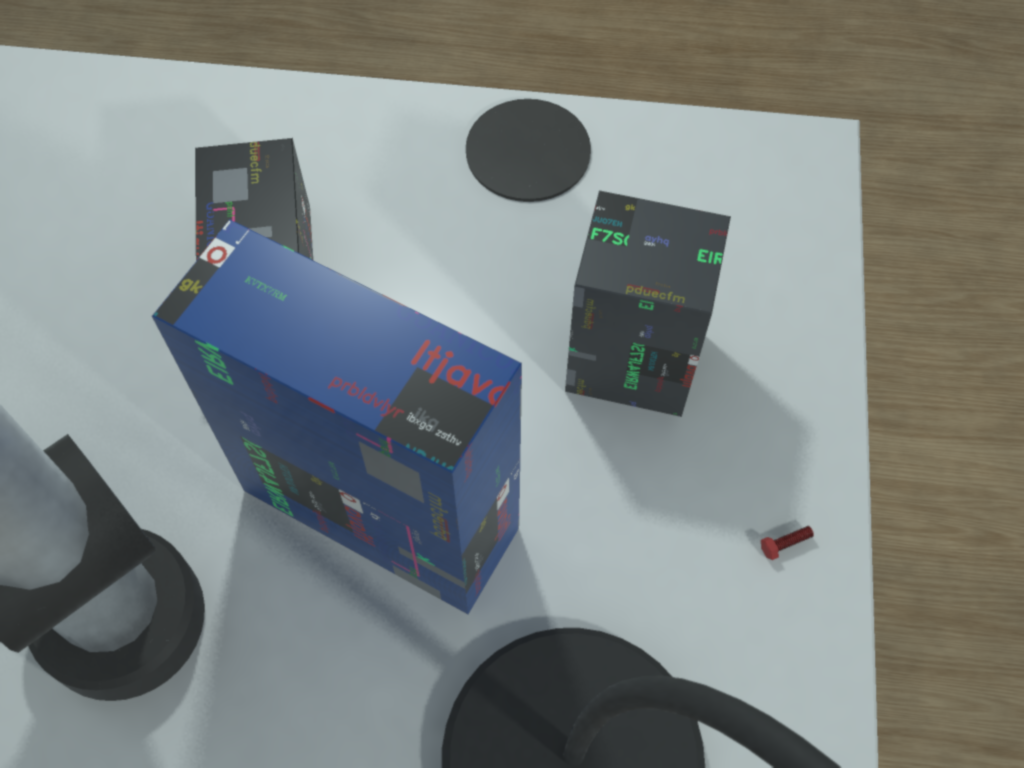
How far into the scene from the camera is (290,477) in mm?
654

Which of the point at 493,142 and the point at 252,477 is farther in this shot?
the point at 493,142

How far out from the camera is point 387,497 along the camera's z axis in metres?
0.590

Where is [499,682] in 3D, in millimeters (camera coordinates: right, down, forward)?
(-7, 168, 666)

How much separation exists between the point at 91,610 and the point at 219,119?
1.355ft

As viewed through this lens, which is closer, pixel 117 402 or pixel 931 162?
pixel 117 402

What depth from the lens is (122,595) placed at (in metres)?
0.618

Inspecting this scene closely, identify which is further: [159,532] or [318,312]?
[159,532]

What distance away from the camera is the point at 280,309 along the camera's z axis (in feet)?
1.799

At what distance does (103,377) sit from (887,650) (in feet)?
3.415

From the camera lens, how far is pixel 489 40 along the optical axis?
1.896m

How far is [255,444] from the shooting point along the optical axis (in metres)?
0.636

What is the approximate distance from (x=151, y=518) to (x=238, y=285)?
0.780ft

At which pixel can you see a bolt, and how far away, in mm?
(784, 542), 713 mm

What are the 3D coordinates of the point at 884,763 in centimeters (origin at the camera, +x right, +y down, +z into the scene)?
(43.6, 44.4, 138.3)

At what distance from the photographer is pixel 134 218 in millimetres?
833

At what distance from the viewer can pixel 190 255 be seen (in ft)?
2.687

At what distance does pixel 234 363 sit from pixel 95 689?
0.762 ft
